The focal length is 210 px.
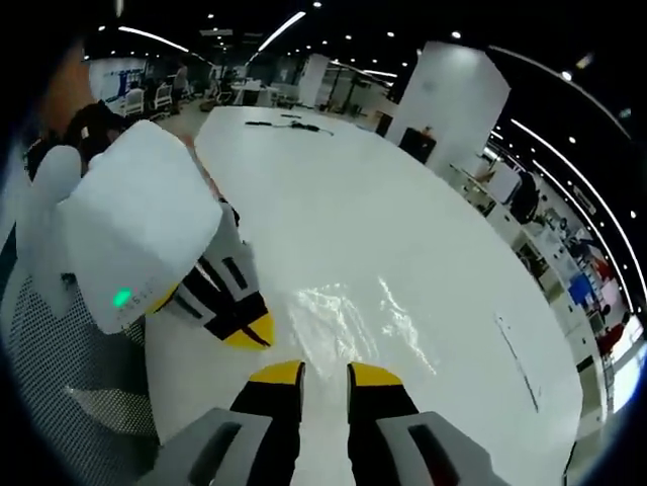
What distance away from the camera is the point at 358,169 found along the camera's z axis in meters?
0.646

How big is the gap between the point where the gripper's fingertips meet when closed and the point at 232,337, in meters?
0.093

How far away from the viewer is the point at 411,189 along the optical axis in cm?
68.2

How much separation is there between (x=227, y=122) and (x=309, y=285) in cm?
88.7

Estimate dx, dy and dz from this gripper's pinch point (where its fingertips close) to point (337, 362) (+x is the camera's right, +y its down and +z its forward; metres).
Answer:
(0.003, 0.059, 0.085)

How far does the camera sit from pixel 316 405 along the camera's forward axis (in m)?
0.174

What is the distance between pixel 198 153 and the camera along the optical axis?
46.1 centimetres

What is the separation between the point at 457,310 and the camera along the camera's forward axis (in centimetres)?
32.3

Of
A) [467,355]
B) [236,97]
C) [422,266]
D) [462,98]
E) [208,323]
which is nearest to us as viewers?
[208,323]

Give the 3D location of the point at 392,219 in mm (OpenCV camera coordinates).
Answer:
(159, -90, 471)

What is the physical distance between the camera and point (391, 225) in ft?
1.475

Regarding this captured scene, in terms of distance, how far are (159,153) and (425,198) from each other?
2.463ft

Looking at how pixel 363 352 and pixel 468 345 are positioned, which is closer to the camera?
pixel 363 352

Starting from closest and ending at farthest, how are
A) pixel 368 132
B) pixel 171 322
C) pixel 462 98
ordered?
pixel 171 322, pixel 368 132, pixel 462 98

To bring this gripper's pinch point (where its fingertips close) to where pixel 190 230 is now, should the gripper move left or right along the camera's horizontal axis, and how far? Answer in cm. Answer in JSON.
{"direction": "left", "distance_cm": 5.3}

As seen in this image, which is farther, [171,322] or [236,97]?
[236,97]

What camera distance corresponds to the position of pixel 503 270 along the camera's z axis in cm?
51.9

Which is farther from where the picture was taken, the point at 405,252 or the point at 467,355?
the point at 405,252

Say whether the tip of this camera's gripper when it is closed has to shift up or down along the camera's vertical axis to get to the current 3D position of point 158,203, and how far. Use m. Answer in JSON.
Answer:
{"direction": "up", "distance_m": 0.072}

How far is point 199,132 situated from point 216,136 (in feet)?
0.321

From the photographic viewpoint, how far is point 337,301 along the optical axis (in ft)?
0.892

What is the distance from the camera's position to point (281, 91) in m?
3.870

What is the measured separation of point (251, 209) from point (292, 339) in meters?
0.238

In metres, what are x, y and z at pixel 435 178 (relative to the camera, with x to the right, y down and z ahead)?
(0.594, -0.426, 0.977)

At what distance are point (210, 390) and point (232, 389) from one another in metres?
0.022

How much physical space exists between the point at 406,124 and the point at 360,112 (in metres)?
2.892

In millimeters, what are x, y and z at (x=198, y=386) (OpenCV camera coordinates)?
(-120, 122, 151)
